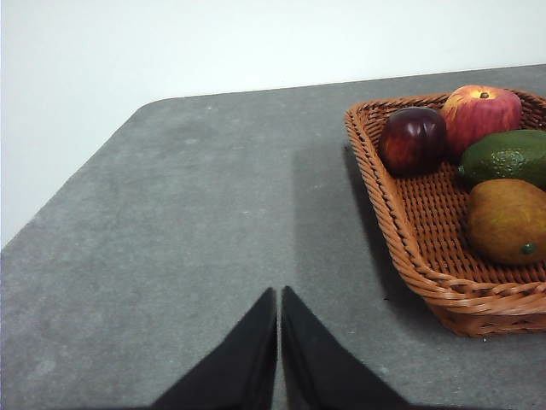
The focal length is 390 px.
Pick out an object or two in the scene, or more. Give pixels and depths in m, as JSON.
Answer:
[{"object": "avocado", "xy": [505, 155], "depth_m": 0.310}, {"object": "basket", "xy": [401, 224], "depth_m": 0.239}]

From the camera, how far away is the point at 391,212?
25.2 centimetres

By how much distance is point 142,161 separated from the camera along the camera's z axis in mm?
494

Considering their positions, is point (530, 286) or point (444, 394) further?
point (444, 394)

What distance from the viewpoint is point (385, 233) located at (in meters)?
0.239

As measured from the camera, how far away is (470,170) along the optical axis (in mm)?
327

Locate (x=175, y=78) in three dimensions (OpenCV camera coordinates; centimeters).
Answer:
(-18.5, -22.6, 69.0)

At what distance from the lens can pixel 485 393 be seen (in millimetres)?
208

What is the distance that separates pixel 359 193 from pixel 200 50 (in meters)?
0.435

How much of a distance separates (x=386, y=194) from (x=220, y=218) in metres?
0.167

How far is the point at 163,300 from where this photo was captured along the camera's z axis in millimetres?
288

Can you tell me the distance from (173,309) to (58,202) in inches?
9.24

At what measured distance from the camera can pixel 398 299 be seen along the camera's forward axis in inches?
10.53

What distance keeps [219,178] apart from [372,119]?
180 millimetres

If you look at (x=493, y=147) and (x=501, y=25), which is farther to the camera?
(x=501, y=25)

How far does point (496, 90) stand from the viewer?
362mm

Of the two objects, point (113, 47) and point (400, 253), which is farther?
point (113, 47)

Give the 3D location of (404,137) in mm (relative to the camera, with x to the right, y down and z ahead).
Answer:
(113, -61, 349)
